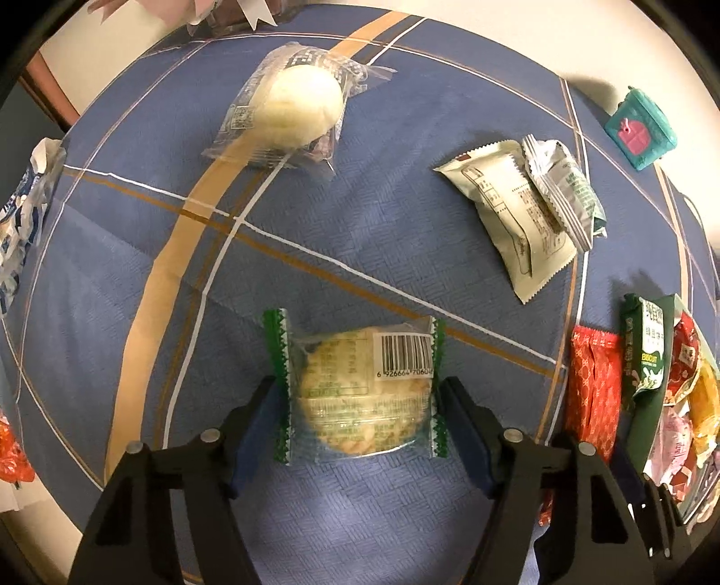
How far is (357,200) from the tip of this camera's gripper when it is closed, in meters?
0.090

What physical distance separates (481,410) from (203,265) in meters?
0.142

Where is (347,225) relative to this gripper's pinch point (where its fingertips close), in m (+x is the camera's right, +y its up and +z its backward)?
(-0.005, 0.076, -0.002)

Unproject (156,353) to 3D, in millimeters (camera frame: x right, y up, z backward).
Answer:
(-107, -23, -117)

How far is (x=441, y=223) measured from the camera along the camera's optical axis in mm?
134

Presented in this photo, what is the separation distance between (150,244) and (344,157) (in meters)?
0.126

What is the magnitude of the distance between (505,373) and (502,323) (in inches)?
1.00

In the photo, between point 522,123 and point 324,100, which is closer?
point 324,100

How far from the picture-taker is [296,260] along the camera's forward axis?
128 millimetres

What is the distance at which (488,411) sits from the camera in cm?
8.3

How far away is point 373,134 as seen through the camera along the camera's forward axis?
0.144 meters

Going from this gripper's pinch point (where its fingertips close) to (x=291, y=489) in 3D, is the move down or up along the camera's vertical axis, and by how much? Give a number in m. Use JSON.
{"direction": "down", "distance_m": 0.051}

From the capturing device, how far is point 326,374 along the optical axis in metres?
0.102

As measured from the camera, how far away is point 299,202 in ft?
0.439

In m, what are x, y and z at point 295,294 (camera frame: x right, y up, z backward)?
(-0.029, 0.006, -0.125)

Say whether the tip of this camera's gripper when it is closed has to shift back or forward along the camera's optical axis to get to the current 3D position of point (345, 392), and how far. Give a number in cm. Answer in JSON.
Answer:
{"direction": "back", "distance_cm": 3.0}

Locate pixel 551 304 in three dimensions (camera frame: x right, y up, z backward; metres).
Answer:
(0.110, 0.002, -0.130)

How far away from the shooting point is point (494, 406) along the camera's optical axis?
11.9 centimetres

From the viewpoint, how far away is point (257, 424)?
0.082 meters

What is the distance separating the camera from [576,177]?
0.100 meters

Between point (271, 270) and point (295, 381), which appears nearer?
point (295, 381)

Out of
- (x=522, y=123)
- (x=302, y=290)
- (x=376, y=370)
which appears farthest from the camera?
(x=522, y=123)

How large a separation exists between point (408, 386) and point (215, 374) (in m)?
0.089

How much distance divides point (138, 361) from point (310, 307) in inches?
4.13

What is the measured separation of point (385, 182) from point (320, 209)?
3.8cm

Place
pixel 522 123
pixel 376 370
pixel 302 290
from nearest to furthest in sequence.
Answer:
pixel 376 370 → pixel 302 290 → pixel 522 123
